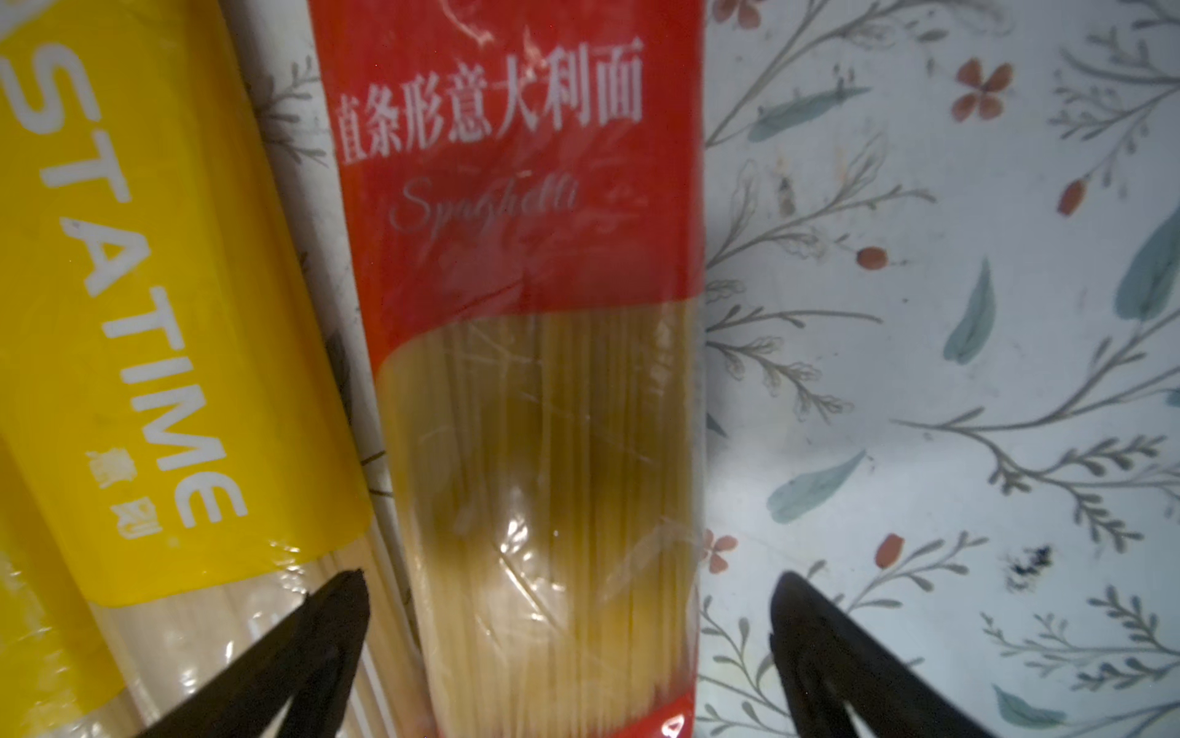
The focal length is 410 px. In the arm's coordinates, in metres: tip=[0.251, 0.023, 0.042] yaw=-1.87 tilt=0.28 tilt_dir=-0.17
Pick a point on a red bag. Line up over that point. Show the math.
Red bag: pixel (536, 320)
Where the gripper would land: (564, 595)
Offset right in the picture ≈ -0.005 m
Offset up in the picture ≈ 0.059 m
Picture right, in the arm's axes = (cos(yaw), sin(yaw)) = (cos(-1.87), sin(-1.87)) = (-0.295, -0.956)
Picture up, in the arm's axes = (-sin(yaw), cos(yaw)) = (0.956, -0.295)
Move = offset right · picture right + offset up · picture up = -0.005 · (-0.295, -0.956) + 0.059 · (0.956, -0.295) = (0.058, -0.013) m
Goal = tip + move = (0.251, 0.023) + (0.058, -0.013) = (0.309, 0.010) m
Length of the move = √(0.058² + (-0.013)²) = 0.059 m
Lined up to begin with (within 0.02 m)? 0.059 ≥ 0.02, so no
